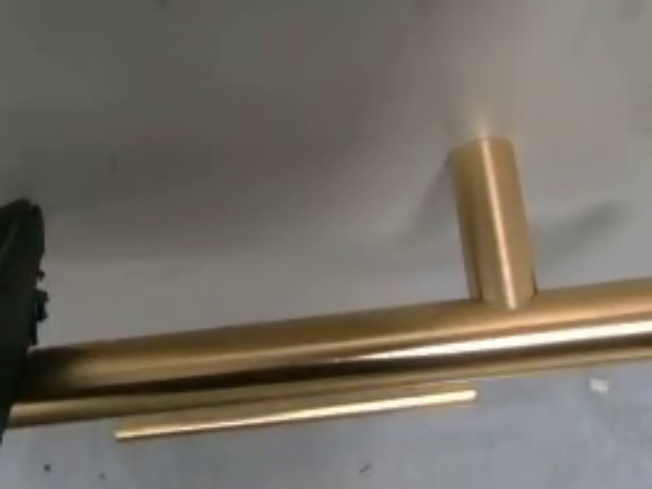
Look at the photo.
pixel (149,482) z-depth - 50.9 cm
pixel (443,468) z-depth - 50.5 cm
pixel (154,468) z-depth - 51.0 cm
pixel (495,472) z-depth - 50.4 cm
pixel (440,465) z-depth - 50.6 cm
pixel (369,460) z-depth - 50.8 cm
